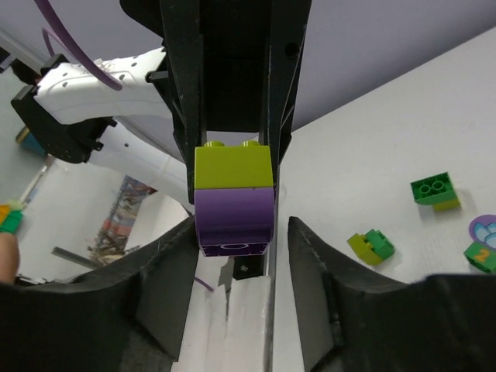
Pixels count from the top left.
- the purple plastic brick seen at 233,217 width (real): 1.2 in
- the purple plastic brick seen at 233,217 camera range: 4.7 in
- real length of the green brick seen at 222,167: 1.2 in
